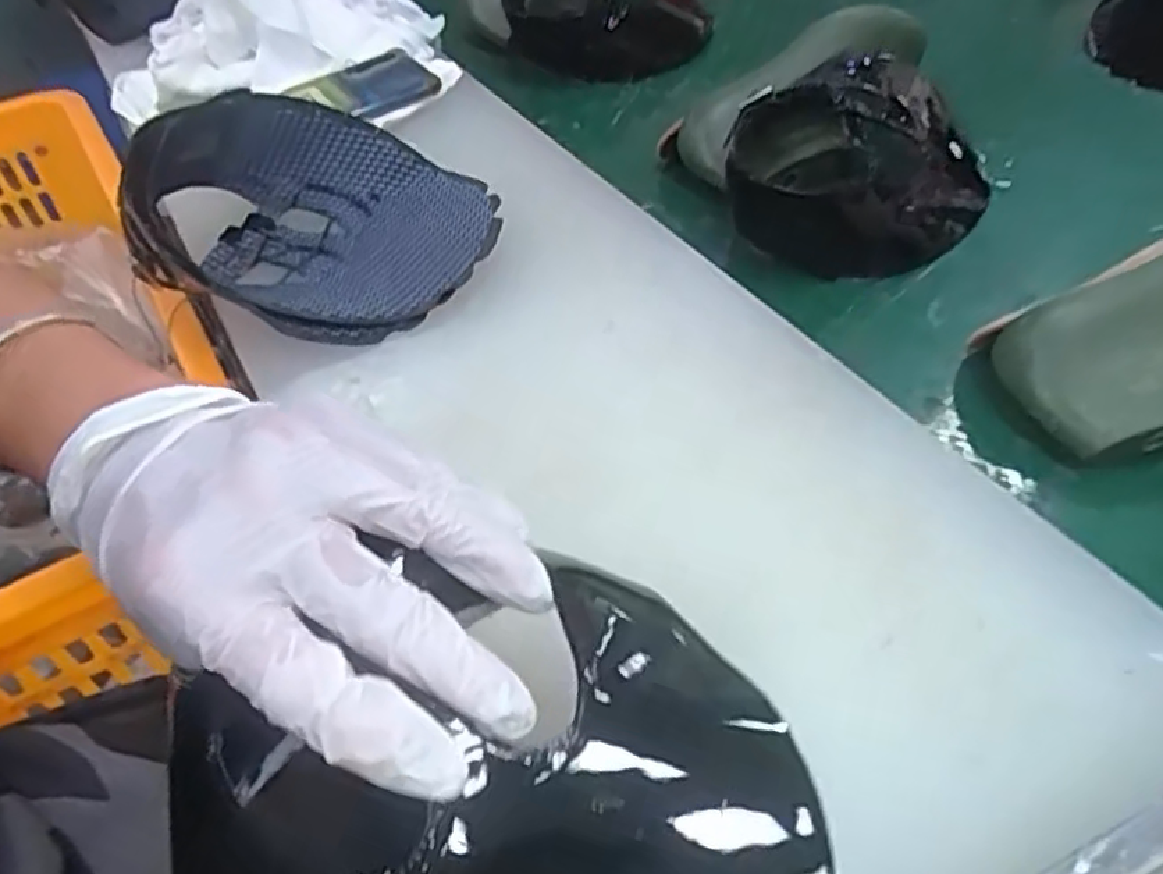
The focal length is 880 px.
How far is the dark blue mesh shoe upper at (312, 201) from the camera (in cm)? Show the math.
Edges: (126, 150), (467, 281)
Actual size ≈ 20.7 cm
Apparent size = √((467 − 126)² + (281 − 150)²) = 365 px
Depth = focal length × actual size / apparent size = 880 × 20.7 / 365 = 49.9 cm
